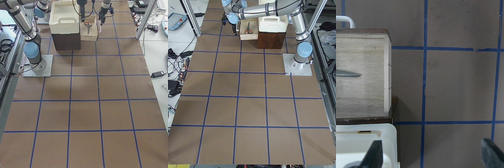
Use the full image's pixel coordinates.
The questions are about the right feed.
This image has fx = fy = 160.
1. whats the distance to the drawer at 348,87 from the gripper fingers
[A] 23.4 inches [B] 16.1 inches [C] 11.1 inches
[C]
